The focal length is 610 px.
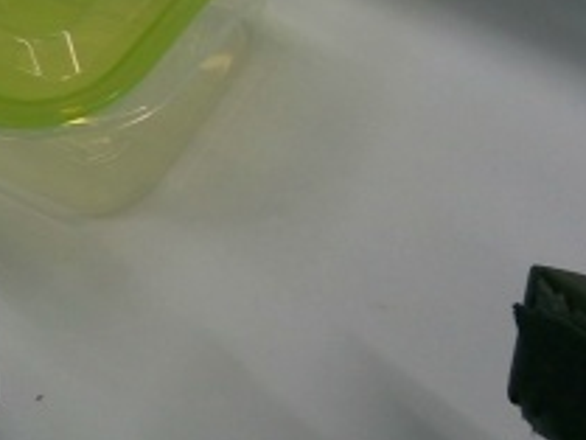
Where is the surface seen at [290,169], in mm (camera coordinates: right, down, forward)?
(-1, -13, 163)

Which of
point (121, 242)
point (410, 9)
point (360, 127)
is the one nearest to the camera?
point (121, 242)

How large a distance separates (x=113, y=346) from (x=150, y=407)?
17 mm

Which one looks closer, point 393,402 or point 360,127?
point 393,402

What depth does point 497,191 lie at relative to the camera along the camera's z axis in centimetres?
15.9

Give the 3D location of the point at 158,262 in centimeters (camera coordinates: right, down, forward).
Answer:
(-3.3, 1.0, 14.7)

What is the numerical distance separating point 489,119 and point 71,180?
0.113 m

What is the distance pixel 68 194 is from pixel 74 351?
1.80 inches

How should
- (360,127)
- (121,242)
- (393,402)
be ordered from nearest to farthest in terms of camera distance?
1. (393,402)
2. (121,242)
3. (360,127)

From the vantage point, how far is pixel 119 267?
5.76 inches

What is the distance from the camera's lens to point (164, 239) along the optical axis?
0.495 feet

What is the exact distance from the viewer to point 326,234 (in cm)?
15.3

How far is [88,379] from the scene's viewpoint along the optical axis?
5.13 inches

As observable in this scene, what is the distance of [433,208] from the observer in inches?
6.16

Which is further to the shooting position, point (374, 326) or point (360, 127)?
point (360, 127)

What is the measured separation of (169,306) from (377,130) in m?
0.074

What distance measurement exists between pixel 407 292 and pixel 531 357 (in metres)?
0.055

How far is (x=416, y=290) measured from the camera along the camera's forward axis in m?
0.144

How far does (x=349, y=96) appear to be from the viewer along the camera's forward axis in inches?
6.98

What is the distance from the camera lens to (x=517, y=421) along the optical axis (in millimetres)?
128

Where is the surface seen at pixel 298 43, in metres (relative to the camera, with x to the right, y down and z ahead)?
(0.001, -0.053, 0.189)
